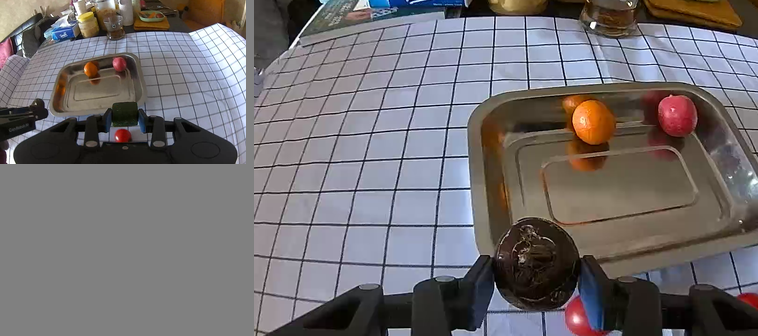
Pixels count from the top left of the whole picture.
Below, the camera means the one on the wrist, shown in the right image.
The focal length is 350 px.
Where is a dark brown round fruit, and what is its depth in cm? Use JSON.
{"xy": [536, 262], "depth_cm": 14.1}
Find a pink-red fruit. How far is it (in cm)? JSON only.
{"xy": [676, 115], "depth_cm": 31.1}
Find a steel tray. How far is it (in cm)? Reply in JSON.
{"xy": [741, 177], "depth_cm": 29.0}
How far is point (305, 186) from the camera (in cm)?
29.1
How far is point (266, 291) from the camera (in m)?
0.23
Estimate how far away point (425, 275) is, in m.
0.25
